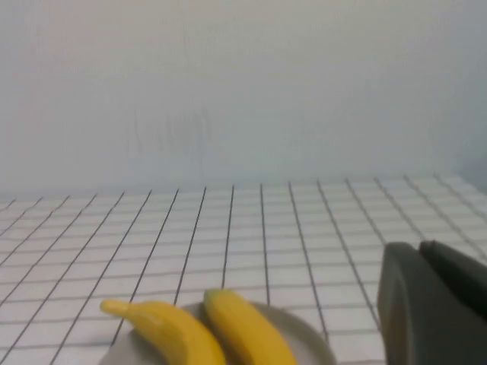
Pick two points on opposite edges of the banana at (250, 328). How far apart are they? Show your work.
Actual span ≈ 3.5 cm
Edge pixels: (230, 345), (264, 317)
Span in the image = √((264 - 230)² + (345 - 317)²) = 44 px
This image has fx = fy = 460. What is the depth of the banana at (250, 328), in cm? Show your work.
Distance from the camera = focal length · actual span / span in the image = 460 · 3.5 / 44 = 36.6 cm
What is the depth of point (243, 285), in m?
0.516
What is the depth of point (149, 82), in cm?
74.1
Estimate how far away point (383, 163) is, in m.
0.812
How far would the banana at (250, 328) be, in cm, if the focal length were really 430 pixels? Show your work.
Distance from the camera = focal length · actual span / span in the image = 430 · 3.5 / 44 = 34.2 cm
